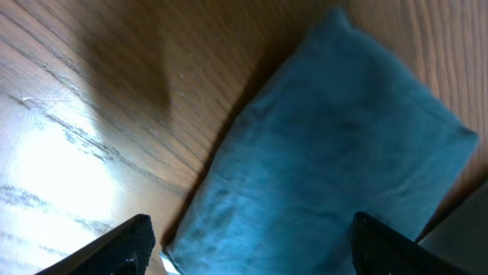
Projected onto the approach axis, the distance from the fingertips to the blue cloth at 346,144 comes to 10 cm.
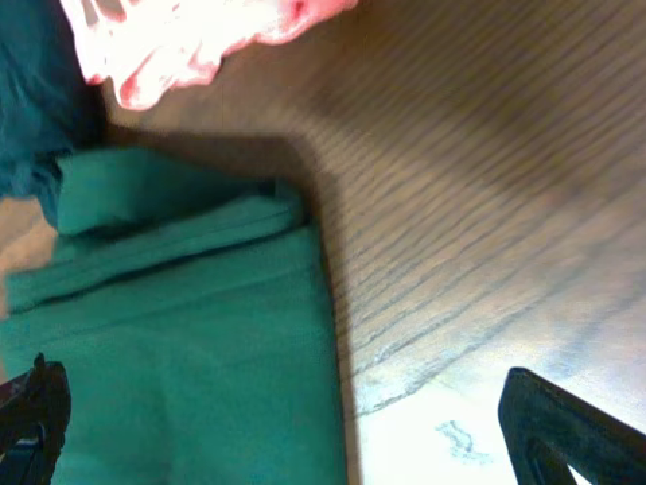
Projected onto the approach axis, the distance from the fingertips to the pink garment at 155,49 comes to 11 cm.
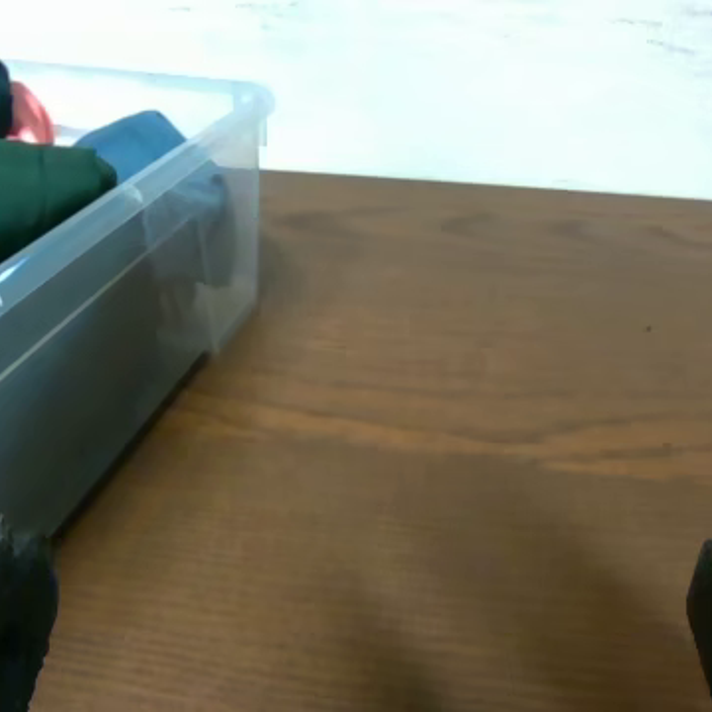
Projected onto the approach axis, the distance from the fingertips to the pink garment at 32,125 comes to 33 cm.
